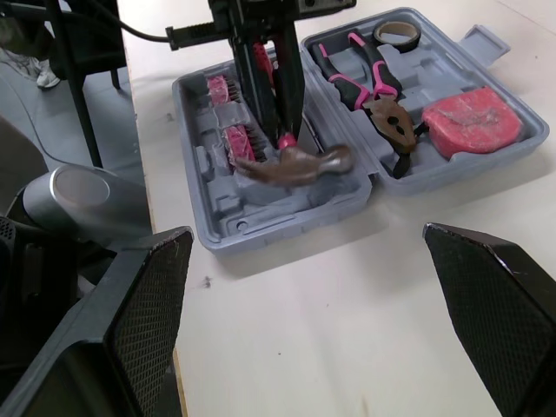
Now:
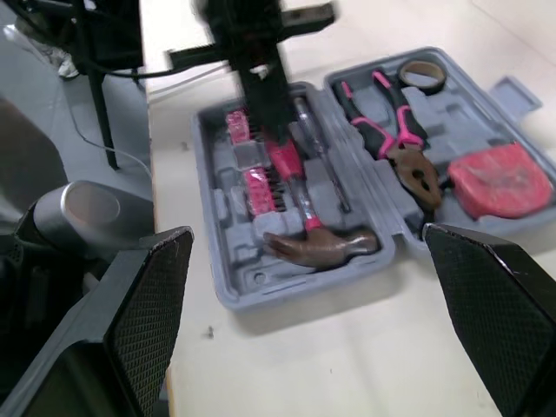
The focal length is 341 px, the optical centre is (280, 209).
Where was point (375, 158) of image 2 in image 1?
[351, 109]
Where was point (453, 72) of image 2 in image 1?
[426, 29]
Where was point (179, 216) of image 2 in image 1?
[163, 177]
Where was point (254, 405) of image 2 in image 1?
[239, 340]
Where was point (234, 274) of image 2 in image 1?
[217, 223]
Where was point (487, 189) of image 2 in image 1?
[459, 129]
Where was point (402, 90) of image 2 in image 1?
[377, 48]
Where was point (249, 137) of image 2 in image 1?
[229, 99]
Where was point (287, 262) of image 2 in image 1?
[268, 208]
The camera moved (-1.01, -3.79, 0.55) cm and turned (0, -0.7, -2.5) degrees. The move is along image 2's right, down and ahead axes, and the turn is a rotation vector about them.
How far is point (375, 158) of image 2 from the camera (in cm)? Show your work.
Same point in image 1: (351, 109)
Lens distortion: small
Corrected for the turn = (351, 109) rotated by (0, 0.7, 2.5) degrees = (360, 112)
Shift in y = 112 - 158 = -46 px
Pixels from centre = 112 - 209 = -97 px
Depth = (focal length × move down - pixels from centre × move ahead) / shift = (341 × (-3.79) - (-97) × 0.55) / (-46) = (-1292.39 - (-53.35)) / (-46) = -1239.04 / (-46) = 26.9 cm
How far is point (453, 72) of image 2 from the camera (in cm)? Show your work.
Same point in image 1: (426, 29)
Lens distortion: small
Corrected for the turn = (426, 29) rotated by (0, 0.7, 2.5) degrees = (439, 35)
Shift in y = 35 - 72 = -37 px
Pixels from centre = 35 - 209 = -174 px
Depth = (focal length × move down - pixels from centre × move ahead) / shift = (341 × (-3.79) - (-174) × 0.55) / (-37) = (-1292.39 - (-95.7)) / (-37) = -1196.69 / (-37) = 32.3 cm
